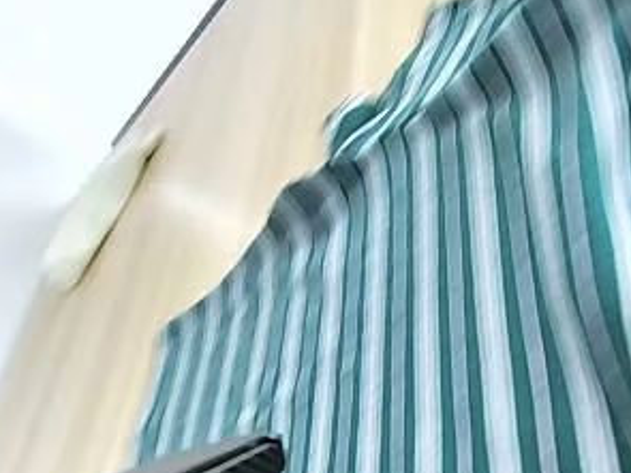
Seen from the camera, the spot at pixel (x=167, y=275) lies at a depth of 23.7 inches.
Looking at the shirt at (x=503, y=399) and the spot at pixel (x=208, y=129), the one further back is the spot at pixel (x=208, y=129).
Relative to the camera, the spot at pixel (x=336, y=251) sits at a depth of 14.2 inches.
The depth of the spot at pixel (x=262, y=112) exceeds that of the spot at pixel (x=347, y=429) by 13.4 inches.
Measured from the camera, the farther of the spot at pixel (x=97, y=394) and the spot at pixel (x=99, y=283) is the spot at pixel (x=99, y=283).
